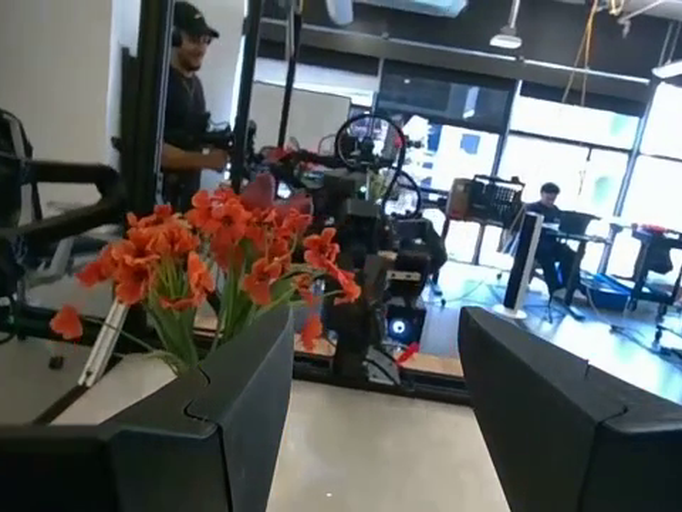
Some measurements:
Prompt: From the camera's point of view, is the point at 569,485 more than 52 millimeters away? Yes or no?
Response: Yes

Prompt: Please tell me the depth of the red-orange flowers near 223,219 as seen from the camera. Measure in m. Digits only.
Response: 0.393

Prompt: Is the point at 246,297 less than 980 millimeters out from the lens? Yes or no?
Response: Yes

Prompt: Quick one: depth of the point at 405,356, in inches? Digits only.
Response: 32.5

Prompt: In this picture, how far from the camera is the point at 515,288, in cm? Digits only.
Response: 409.8

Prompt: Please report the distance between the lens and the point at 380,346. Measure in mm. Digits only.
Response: 788

